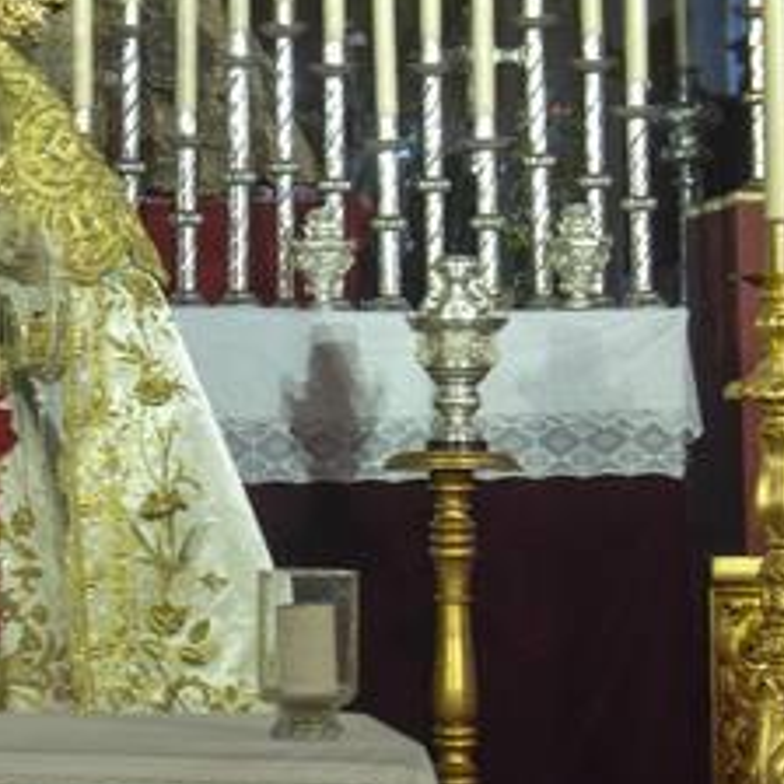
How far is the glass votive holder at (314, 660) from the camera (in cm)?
447.3
